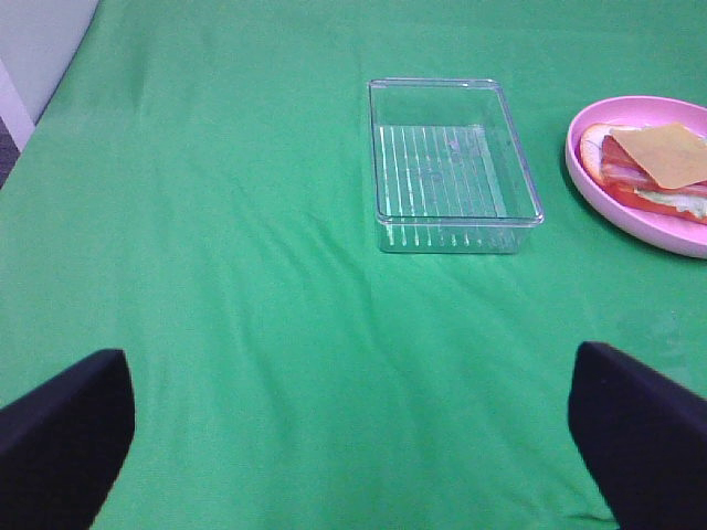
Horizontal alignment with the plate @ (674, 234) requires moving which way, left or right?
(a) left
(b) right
b
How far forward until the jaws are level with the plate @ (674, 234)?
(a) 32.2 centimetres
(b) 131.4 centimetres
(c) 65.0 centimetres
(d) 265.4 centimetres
a
